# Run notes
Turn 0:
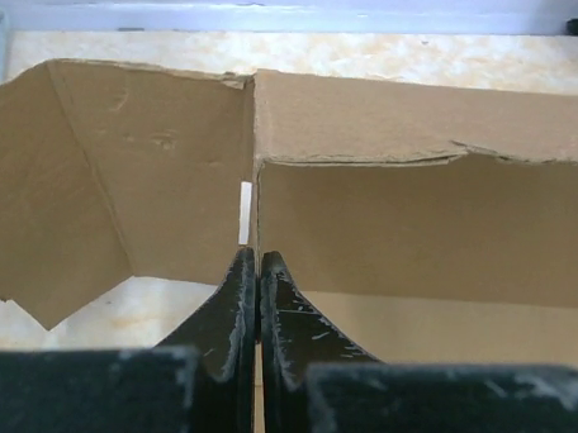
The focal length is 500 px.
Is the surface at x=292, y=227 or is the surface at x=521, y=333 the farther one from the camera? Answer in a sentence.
Of the pair the surface at x=292, y=227 and the surface at x=521, y=333, the one farther out is the surface at x=521, y=333.
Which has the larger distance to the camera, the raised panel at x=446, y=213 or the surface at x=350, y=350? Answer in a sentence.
Comparing how far the raised panel at x=446, y=213 and the surface at x=350, y=350 are from the camera, the farther is the raised panel at x=446, y=213.
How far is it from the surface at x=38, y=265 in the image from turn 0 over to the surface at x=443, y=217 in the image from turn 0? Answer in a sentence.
From the surface at x=38, y=265 in the image from turn 0 to the surface at x=443, y=217 in the image from turn 0 it is 20 centimeters.
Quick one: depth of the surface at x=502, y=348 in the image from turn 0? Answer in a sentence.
The range from the camera to the surface at x=502, y=348 in the image from turn 0 is 27 centimeters.
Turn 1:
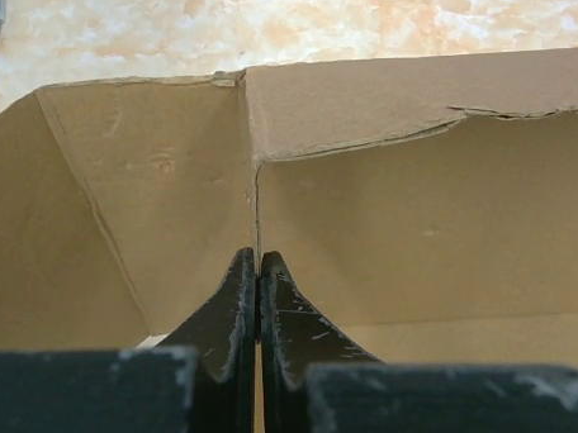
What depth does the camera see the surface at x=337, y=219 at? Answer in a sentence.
From where the picture was taken, the surface at x=337, y=219 is about 21 centimeters away.
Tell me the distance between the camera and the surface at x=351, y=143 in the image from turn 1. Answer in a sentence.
The surface at x=351, y=143 in the image from turn 1 appears at a camera distance of 13 centimeters.
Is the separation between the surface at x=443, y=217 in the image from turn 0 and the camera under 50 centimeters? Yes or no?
Yes
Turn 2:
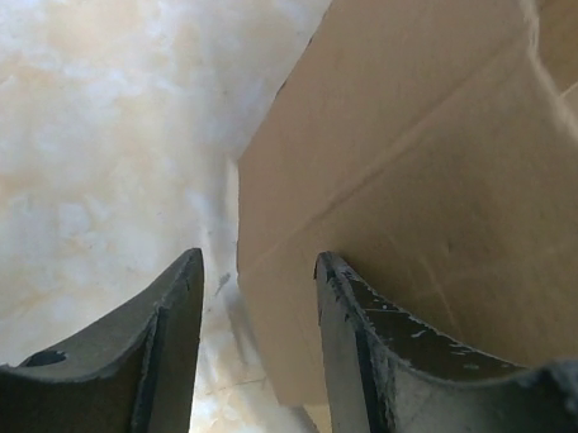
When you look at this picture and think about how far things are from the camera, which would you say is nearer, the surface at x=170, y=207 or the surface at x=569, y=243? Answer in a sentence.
Of the surface at x=170, y=207 and the surface at x=569, y=243, the lower depth value goes to the surface at x=569, y=243.
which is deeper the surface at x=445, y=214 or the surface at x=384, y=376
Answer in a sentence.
In this photo, of the surface at x=445, y=214 and the surface at x=384, y=376, the more distant one is the surface at x=445, y=214.
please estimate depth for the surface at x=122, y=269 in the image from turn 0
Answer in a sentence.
From the lens, the surface at x=122, y=269 in the image from turn 0 is about 31 centimeters away.
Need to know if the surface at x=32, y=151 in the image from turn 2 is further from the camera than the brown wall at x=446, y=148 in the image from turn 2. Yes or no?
Yes
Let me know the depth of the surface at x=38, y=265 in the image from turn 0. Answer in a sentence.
The range from the camera to the surface at x=38, y=265 in the image from turn 0 is 24 centimeters.
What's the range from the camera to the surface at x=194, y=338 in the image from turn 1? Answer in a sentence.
Looking through the camera, the surface at x=194, y=338 in the image from turn 1 is about 8 centimeters away.
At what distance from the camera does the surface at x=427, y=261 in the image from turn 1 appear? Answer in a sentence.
The surface at x=427, y=261 in the image from turn 1 sits 24 centimeters from the camera.
